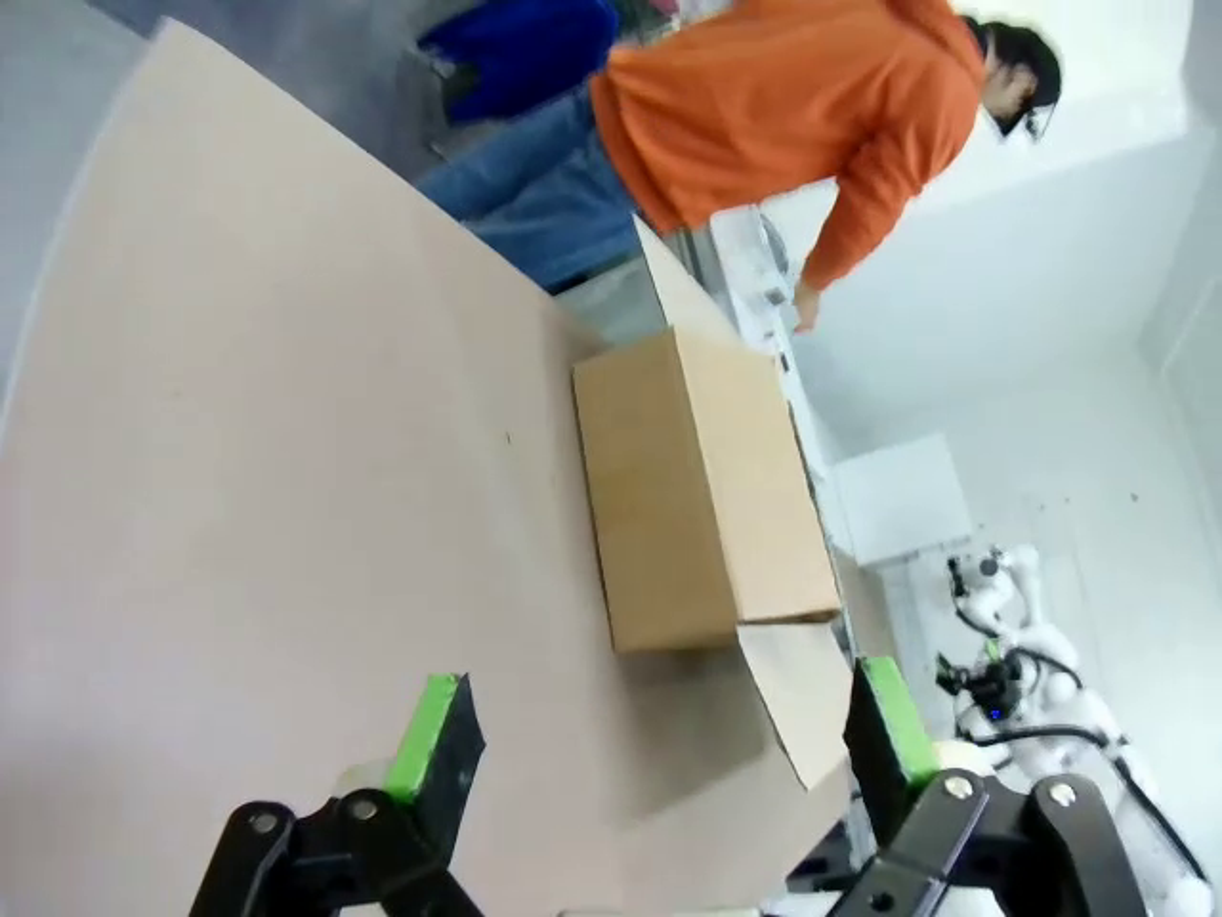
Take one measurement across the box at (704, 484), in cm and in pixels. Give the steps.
True size ~ 18.2 cm
Edge pixels: (592, 503), (801, 468)
Size in the image = sqrt((801 - 592)**2 + (503 - 468)**2) = 212 px
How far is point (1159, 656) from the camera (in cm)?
226.8
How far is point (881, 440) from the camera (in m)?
3.24
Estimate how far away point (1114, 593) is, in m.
2.46
